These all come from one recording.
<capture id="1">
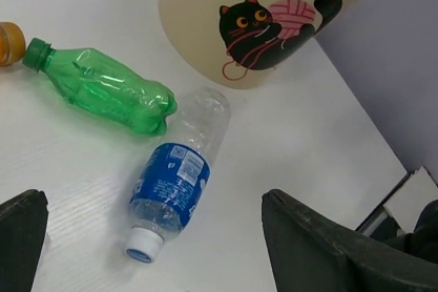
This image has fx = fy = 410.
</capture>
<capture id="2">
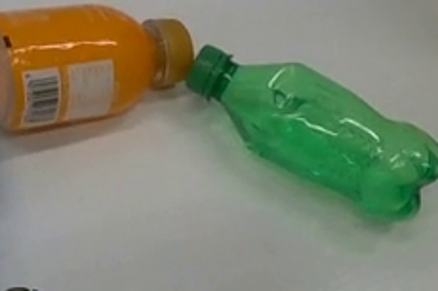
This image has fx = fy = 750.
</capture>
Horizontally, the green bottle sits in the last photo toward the right.
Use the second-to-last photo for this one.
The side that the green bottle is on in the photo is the left.
